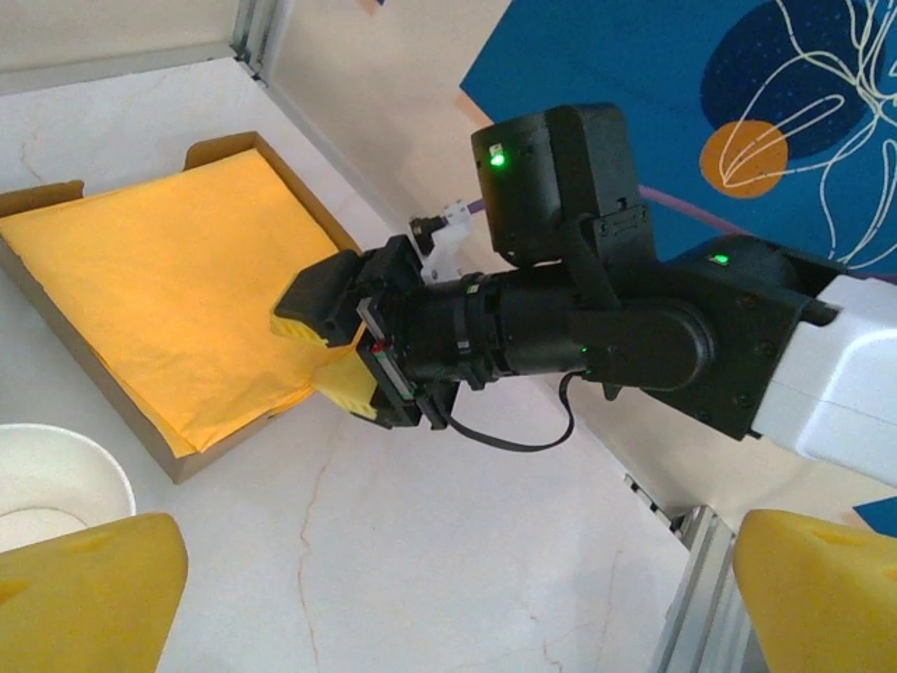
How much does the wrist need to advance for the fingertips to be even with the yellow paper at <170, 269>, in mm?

Around 301 millimeters

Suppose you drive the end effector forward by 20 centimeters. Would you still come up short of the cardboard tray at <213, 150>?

Yes

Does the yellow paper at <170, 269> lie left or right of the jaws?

Left

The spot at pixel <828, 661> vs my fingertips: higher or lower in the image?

Lower

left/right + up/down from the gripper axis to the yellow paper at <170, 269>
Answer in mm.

202 millimeters left, 55 millimeters down

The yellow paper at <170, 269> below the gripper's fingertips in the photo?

No

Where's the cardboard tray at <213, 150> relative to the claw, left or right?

Left

